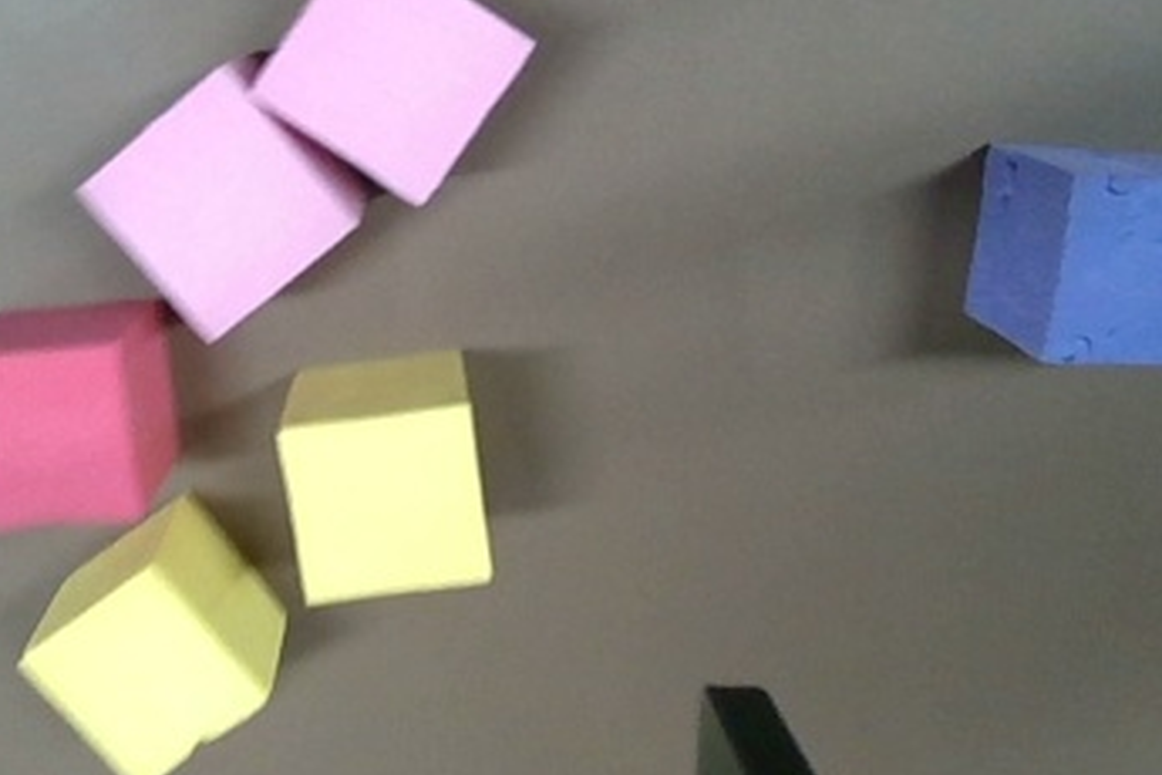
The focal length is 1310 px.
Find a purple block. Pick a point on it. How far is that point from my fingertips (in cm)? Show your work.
Where the fingertips would meet: pixel (315, 750), depth ≈ 16.4 cm
Purple block: pixel (392, 65), depth ≈ 38.6 cm
Ahead = object depth - fingertip depth = 38.6 - 16.4 = 22.2 cm
Right of the fingertips ≈ 0.9 cm
Down from the fingertips ≈ -11.9 cm
Distance = √(ahead² + right² + down²) = √(22.2² + 0.9² + (-11.9)²) = 25.2 cm
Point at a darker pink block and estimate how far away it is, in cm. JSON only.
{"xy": [55, 402], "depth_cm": 41.5}
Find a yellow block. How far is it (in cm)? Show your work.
Location: (159, 645)
Edges: (67, 719), (252, 573)
Size in pixels = √((252 - 67)² + (719 - 573)²) = 236 px
Actual size ≈ 8.1 cm
Depth = focal length · actual size / size in pixels = 1310 · 8.1 / 236 = 45.0 cm
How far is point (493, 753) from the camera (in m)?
0.51
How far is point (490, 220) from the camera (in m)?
0.46
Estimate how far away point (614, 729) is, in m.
0.50
